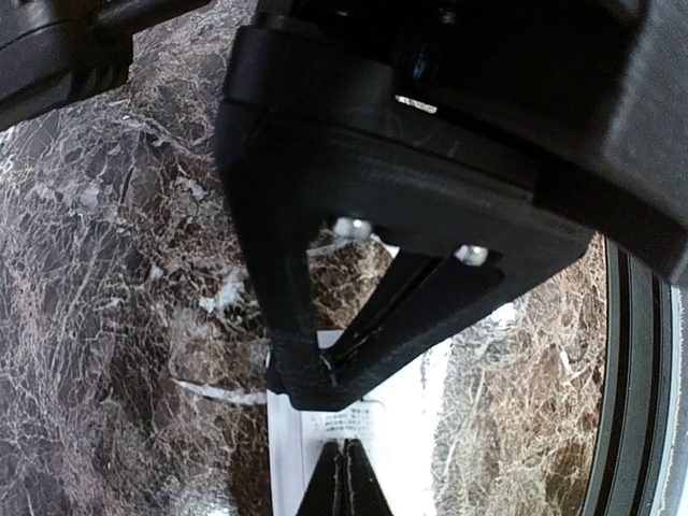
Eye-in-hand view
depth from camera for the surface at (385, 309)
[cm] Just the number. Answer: 8.8
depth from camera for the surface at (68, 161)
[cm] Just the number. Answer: 14.1
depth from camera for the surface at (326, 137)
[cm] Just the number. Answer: 3.9
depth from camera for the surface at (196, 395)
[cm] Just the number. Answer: 11.9
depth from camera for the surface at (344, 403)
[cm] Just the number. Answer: 9.3
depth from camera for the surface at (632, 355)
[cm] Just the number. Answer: 13.6
